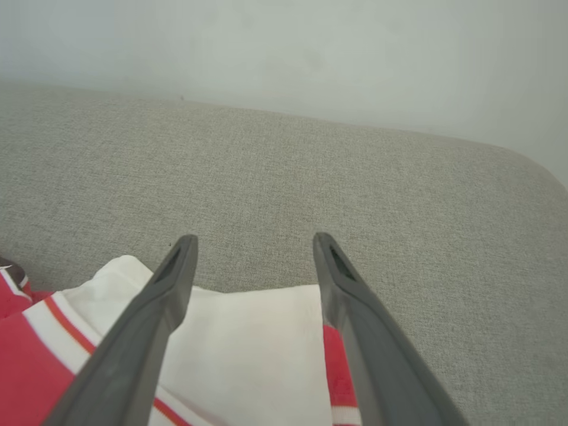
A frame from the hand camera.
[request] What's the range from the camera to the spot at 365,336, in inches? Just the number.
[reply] 2.7
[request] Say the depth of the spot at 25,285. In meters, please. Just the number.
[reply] 0.141
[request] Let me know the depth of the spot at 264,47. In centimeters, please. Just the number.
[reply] 42.6
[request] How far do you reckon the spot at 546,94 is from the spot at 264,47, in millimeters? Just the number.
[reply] 414
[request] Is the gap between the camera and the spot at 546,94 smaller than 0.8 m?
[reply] Yes.
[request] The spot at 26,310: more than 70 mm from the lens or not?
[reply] Yes.
